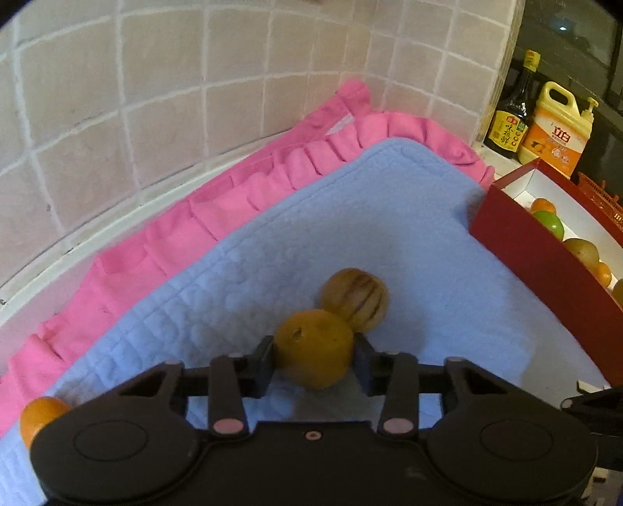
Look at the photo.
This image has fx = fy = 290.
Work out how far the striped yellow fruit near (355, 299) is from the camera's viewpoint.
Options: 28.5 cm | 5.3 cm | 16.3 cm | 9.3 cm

16.3 cm

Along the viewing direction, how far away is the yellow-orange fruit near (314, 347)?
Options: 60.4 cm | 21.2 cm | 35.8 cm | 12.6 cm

12.6 cm

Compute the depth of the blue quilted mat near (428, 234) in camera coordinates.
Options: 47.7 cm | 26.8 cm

26.8 cm

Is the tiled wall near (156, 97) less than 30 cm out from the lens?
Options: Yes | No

Yes

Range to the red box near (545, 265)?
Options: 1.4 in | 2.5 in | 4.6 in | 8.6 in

8.6 in

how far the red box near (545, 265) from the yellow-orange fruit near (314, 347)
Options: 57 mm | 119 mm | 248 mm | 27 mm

248 mm

